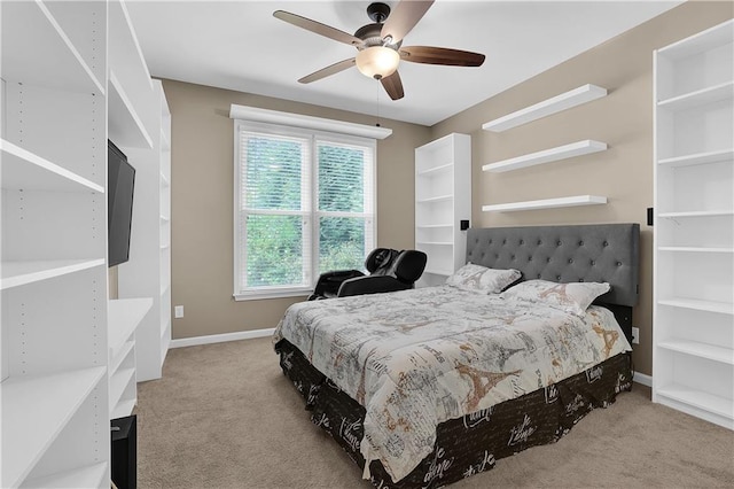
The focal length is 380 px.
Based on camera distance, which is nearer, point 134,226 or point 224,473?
point 224,473

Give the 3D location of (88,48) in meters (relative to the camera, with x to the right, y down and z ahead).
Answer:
(-0.91, -0.64, 1.23)

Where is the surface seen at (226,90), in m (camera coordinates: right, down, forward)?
(-1.49, -1.64, 3.99)

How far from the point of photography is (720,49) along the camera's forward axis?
240cm

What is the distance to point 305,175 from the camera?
4398 mm

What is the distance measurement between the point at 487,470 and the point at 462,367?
50 cm

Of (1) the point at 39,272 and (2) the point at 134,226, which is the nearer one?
(1) the point at 39,272

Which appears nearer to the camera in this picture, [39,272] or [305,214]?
[39,272]

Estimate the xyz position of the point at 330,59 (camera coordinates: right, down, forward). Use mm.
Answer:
(-315, -1614, 3279)

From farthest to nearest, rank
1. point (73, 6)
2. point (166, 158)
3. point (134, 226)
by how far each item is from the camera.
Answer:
point (166, 158)
point (134, 226)
point (73, 6)

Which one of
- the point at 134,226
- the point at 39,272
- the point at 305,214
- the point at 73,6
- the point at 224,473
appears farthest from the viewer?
the point at 305,214

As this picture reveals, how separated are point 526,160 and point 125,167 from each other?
3149 millimetres

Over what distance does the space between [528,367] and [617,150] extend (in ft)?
6.80

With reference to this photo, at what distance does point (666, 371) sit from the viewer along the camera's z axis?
252 cm

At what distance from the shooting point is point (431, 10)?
8.43 ft

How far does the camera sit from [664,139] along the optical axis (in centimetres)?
249

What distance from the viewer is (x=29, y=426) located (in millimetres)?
922

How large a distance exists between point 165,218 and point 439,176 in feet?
10.6

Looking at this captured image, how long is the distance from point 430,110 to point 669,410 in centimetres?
367

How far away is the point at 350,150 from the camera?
184 inches

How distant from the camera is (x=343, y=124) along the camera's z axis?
4293mm

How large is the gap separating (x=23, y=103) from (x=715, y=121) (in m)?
3.57

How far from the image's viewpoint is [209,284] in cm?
396
